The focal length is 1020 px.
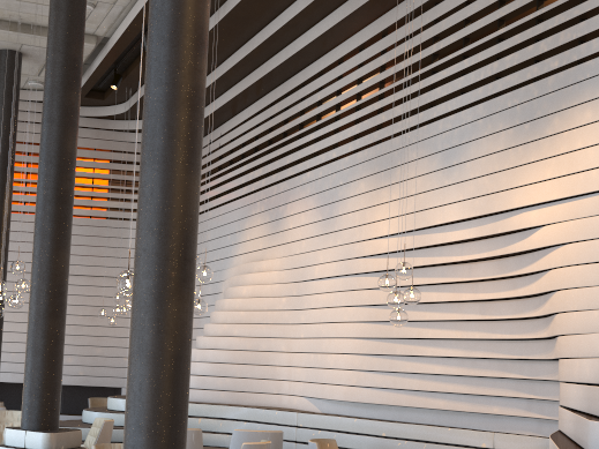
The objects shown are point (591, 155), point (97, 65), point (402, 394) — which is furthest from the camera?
point (97, 65)

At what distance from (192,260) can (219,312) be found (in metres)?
8.10

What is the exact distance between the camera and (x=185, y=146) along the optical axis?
6.07 meters

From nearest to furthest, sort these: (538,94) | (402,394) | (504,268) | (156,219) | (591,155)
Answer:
1. (156,219)
2. (591,155)
3. (538,94)
4. (504,268)
5. (402,394)

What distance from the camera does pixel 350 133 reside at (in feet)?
39.2

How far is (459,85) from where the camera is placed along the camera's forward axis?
9758mm

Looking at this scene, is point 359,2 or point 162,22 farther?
point 359,2

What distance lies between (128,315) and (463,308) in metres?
9.58

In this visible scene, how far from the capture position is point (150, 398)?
5.84 meters

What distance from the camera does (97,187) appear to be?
1856cm

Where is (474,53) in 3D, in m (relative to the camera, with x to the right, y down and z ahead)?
(1.67, -1.63, 9.85)

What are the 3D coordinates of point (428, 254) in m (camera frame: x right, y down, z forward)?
(1.29, 0.30, 10.20)

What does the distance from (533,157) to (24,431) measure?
5.43 metres

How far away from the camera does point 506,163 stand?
350 inches

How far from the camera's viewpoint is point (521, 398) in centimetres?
967

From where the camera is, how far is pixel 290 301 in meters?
13.1

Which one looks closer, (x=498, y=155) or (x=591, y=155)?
(x=591, y=155)

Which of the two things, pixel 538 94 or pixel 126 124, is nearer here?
pixel 538 94

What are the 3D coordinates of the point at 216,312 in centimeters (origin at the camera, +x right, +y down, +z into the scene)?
(-116, 123, 1418)

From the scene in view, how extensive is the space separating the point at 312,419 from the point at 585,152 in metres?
5.24

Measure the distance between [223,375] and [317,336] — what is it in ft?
6.00

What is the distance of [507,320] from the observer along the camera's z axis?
31.9 ft

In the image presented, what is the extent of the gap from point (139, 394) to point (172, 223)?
3.34 ft
